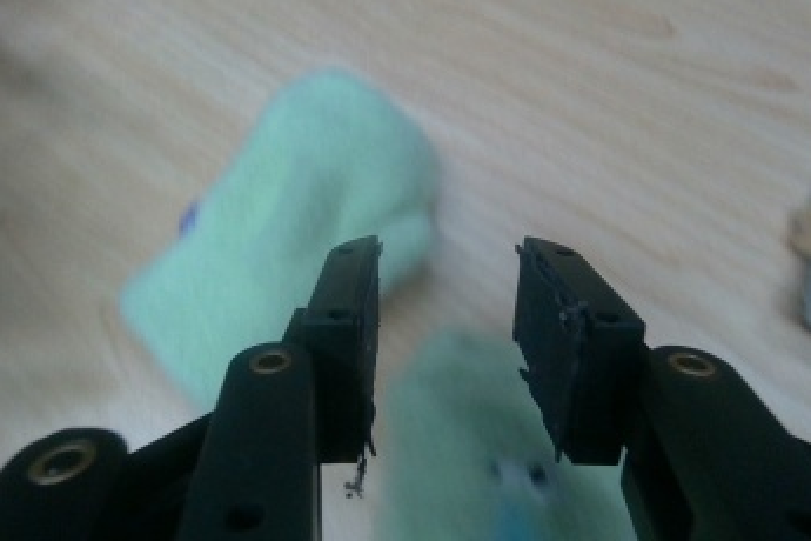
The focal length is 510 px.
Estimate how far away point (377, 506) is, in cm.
14.3
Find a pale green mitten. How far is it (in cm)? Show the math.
Location: (327, 179)
Edges: (163, 365), (408, 120)
Size in the image = √((408 − 163)² + (365 − 120)²) = 346 px
True size ≈ 10.6 cm
Depth = focal length × true size ÷ size in the image = 510 × 10.6 ÷ 346 = 15.6 cm
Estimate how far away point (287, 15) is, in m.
0.221
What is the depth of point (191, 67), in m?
0.212
